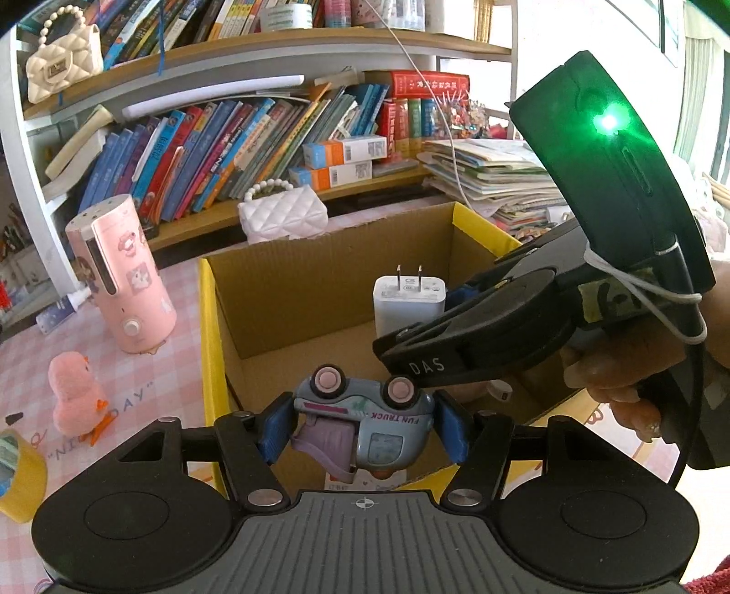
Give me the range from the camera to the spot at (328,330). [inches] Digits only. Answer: 13.4
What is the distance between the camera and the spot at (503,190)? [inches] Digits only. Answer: 18.5
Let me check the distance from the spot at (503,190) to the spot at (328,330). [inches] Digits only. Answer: 13.6
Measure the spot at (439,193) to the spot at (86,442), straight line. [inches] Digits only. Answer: 27.3
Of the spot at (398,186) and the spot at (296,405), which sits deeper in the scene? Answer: spot at (398,186)
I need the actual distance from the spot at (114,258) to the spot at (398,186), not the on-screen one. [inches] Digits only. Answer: 20.9
